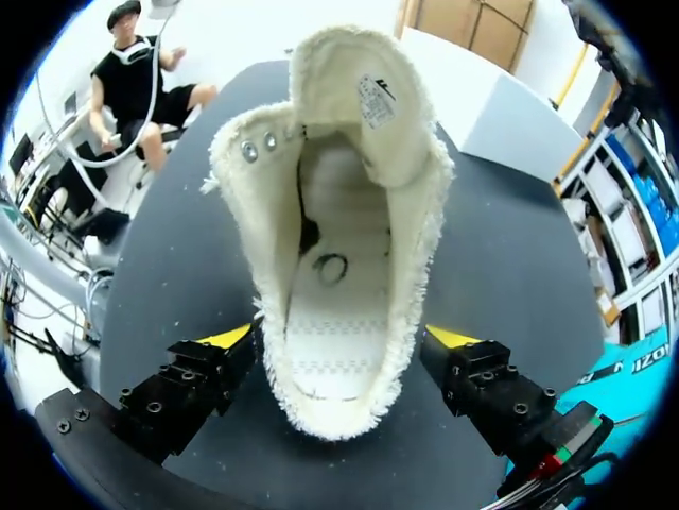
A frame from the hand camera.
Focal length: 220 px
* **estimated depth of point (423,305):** 16 centimeters
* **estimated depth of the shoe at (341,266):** 15 centimeters
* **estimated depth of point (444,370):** 8 centimeters
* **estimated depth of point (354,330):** 13 centimeters
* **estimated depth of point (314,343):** 13 centimeters
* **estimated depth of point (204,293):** 14 centimeters
